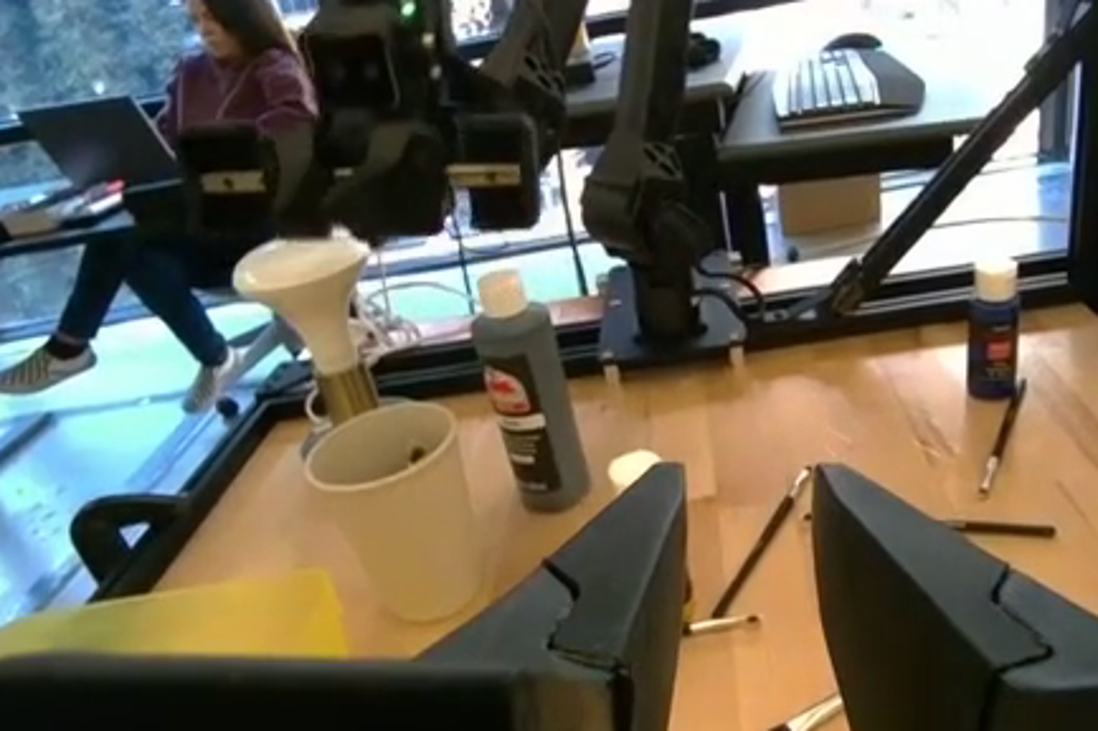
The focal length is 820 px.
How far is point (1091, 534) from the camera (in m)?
0.461
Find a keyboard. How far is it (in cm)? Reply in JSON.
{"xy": [845, 85], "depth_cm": 117.1}
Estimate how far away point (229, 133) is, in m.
0.424
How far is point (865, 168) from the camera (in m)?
1.045
